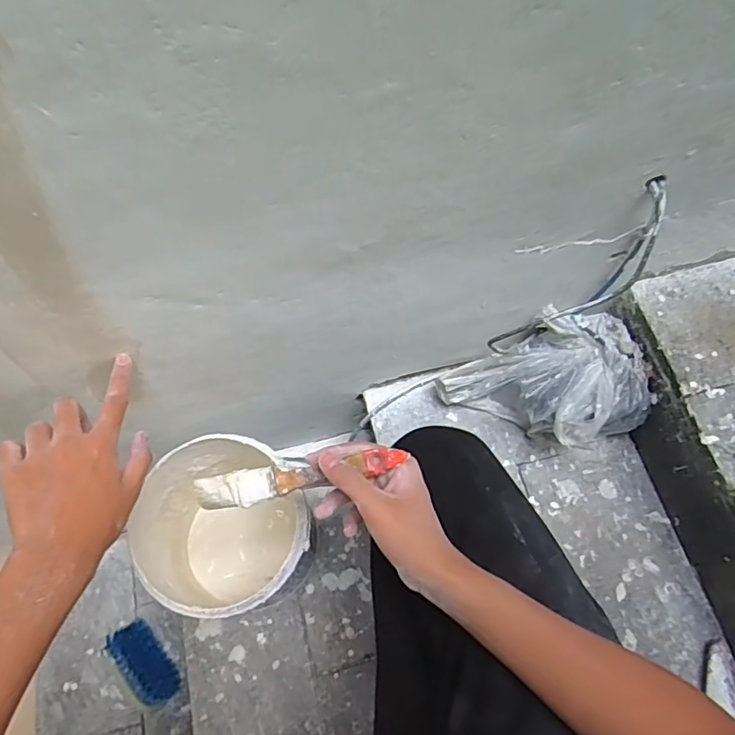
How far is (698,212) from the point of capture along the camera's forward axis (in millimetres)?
540

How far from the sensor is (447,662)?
425 mm

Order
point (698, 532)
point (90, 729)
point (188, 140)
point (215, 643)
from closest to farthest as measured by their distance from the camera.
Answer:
point (188, 140) < point (698, 532) < point (215, 643) < point (90, 729)

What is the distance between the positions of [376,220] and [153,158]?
16.1 centimetres

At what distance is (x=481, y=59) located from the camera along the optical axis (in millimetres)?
318

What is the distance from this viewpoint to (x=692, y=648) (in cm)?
57.1

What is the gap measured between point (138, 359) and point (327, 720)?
19.48 inches

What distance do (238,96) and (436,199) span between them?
0.547 feet

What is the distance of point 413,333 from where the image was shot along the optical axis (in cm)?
59.0

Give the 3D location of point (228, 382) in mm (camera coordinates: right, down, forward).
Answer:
(-143, 16, 570)

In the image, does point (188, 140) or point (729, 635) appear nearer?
point (188, 140)

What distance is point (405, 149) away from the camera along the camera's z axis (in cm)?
36.6

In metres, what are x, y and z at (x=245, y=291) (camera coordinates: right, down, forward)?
(-0.098, -0.060, 0.446)

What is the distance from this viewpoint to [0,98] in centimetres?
27.1

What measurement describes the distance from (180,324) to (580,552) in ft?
1.61

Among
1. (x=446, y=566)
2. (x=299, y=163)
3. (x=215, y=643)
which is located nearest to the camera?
(x=299, y=163)

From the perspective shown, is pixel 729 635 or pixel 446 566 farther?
pixel 729 635

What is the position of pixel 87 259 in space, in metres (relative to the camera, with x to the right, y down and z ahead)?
(-0.189, -0.073, 0.378)

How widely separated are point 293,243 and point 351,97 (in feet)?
0.41

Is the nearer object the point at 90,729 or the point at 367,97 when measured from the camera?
the point at 367,97

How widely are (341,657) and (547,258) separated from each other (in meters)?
0.54

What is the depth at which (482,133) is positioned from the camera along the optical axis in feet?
1.20

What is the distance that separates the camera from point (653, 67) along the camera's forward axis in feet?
1.15
